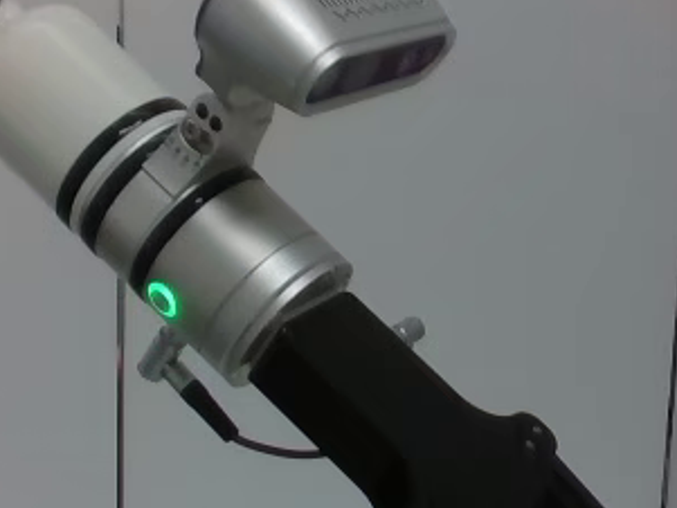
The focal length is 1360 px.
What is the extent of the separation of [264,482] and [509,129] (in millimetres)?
295

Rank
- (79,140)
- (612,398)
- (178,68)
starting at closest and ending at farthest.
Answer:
1. (79,140)
2. (178,68)
3. (612,398)

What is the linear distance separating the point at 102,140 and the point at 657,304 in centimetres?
60.7

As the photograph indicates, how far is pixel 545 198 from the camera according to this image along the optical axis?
951mm

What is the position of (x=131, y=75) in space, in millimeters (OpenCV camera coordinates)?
(-72, -62, 488)

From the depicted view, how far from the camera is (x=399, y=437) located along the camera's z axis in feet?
1.44

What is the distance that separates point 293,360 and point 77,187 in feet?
0.31

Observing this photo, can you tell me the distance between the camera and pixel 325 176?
911mm

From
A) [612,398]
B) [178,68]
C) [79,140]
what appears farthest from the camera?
[612,398]

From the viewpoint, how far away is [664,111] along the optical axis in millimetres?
963

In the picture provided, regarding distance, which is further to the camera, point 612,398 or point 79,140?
point 612,398

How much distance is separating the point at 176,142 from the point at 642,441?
62.7cm

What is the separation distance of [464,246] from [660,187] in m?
0.15

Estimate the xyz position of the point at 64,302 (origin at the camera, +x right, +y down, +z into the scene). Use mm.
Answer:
(-174, 31, 881)

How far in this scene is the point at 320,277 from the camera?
1.502 ft

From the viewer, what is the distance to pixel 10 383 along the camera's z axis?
879 mm

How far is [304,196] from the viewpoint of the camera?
0.91 metres

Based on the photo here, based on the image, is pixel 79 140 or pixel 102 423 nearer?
pixel 79 140

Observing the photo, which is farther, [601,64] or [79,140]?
[601,64]

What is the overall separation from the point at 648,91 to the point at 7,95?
1.920 ft

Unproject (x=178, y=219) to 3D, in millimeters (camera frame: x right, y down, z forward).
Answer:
(-53, -11, 461)

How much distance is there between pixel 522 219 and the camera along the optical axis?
0.95 metres

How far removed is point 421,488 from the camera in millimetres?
433
